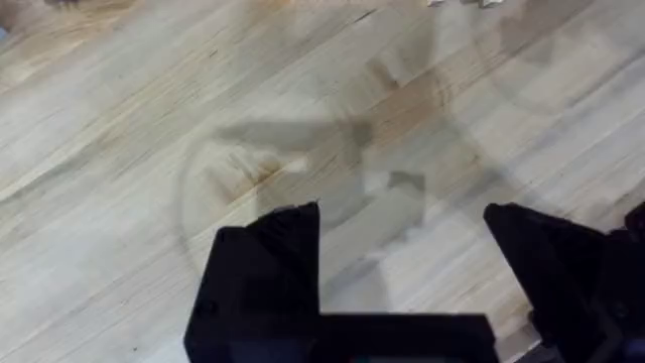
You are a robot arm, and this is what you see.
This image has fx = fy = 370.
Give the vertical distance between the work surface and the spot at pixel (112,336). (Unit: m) about 0.000 meters
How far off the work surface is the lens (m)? about 0.420 meters
